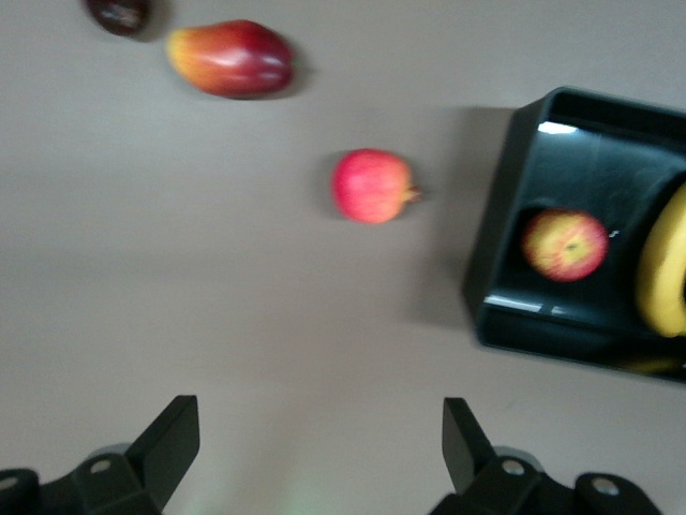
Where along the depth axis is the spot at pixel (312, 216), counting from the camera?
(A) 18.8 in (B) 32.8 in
(A) 18.8 in
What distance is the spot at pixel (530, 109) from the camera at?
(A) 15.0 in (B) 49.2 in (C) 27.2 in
(A) 15.0 in
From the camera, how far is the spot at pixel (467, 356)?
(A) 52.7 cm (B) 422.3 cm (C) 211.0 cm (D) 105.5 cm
(A) 52.7 cm
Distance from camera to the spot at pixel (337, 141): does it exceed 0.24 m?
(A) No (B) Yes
(B) Yes
